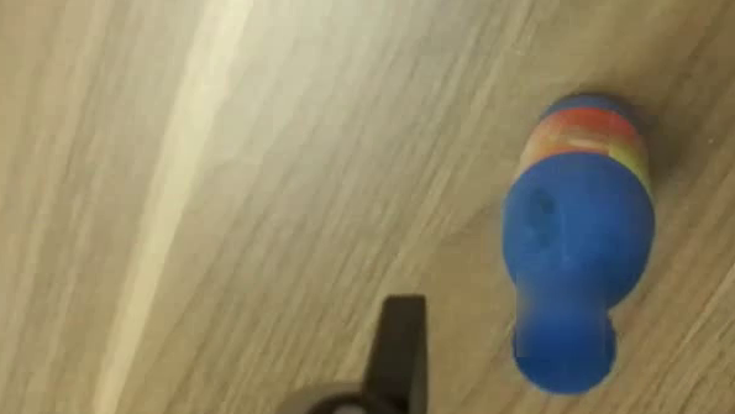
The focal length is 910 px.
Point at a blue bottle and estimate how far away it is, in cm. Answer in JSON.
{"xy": [578, 216], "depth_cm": 17.6}
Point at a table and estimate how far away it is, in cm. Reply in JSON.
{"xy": [284, 130], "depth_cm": 26.3}
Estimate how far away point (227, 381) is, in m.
0.300
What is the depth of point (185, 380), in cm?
30.3
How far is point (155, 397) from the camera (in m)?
0.308
